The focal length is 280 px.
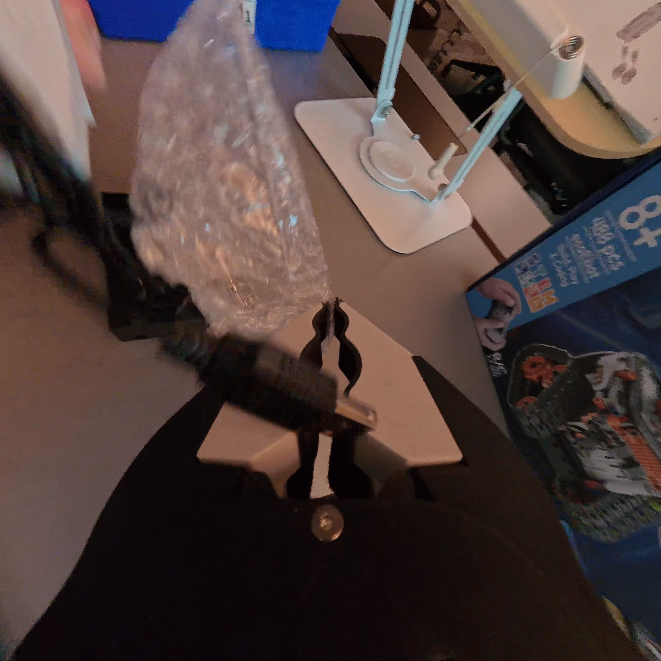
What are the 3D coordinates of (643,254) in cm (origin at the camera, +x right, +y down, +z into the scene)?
(19.6, -4.8, 17.4)

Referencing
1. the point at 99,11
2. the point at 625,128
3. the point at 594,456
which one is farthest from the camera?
the point at 99,11

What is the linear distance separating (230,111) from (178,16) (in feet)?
1.011

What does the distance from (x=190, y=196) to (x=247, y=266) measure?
0.123 feet

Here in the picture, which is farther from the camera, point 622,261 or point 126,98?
point 126,98

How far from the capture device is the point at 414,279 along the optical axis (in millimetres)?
302

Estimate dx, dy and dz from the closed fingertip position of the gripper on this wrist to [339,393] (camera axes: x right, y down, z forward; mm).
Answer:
(2, 32, -78)

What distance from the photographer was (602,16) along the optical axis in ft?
0.533

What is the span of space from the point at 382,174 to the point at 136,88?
0.259m

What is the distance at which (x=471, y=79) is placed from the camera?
2242 mm

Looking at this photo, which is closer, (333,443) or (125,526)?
(125,526)

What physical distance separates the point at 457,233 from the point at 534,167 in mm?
1195

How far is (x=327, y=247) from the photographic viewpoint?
0.909 feet

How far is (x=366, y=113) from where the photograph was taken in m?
0.371

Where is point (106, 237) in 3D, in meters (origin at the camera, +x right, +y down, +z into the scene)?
(-0.054, -0.023, 0.067)

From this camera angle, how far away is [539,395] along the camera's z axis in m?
0.238

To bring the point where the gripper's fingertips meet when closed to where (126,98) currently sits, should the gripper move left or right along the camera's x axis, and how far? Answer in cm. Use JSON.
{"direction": "left", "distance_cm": 18.9}

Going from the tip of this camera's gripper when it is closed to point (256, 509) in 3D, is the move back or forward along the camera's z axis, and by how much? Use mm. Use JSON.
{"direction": "back", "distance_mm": 102}

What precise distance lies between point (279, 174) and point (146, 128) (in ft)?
0.179

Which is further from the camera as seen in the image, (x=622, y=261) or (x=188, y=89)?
(x=622, y=261)

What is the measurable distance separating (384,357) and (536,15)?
0.752ft

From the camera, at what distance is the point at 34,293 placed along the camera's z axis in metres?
0.181

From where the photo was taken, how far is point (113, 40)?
27.4 cm

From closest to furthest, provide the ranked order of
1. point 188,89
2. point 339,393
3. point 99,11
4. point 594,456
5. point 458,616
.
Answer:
point 458,616
point 339,393
point 188,89
point 594,456
point 99,11

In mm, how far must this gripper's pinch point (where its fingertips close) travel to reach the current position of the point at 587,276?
195

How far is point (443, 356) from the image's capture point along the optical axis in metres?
0.278

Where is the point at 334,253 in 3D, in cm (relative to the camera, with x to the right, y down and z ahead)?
(0.4, -7.7, 27.7)
